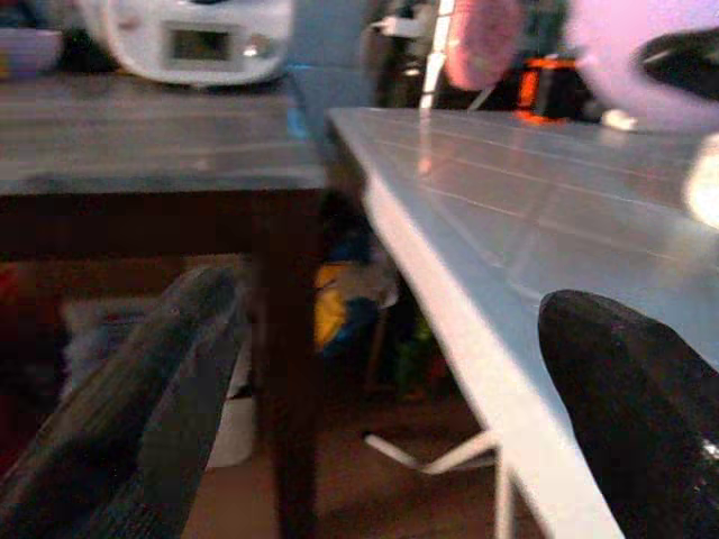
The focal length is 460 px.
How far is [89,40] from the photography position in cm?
82.9

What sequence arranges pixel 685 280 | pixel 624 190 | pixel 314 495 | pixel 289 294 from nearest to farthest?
1. pixel 685 280
2. pixel 624 190
3. pixel 289 294
4. pixel 314 495

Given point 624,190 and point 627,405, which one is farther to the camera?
point 624,190

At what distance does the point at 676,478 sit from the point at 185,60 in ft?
2.595

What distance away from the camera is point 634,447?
0.228ft

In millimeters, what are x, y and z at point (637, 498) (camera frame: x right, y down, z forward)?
(42, 35, 69)

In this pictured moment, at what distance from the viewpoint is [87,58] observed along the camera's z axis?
0.831 m

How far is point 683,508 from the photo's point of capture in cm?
6.1

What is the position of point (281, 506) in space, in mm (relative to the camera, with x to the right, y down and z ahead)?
(-120, 360, 678)

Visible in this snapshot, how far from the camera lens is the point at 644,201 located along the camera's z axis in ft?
1.273

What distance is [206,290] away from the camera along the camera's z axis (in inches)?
3.32

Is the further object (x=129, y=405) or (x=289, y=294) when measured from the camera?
(x=289, y=294)

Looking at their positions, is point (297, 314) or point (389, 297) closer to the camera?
point (297, 314)

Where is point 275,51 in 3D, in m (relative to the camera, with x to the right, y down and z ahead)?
(-0.136, -0.343, 0.719)

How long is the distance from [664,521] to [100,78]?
94.8 cm

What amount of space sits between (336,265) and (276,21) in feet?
1.384

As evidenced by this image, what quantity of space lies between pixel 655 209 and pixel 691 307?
16.8cm

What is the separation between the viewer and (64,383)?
104.2cm

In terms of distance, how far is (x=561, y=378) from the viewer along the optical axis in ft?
0.302

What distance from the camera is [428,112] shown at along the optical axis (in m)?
0.714

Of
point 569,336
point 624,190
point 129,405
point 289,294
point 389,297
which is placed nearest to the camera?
point 129,405

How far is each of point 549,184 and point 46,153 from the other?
0.460 meters

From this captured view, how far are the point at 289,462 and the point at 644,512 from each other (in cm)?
63.7
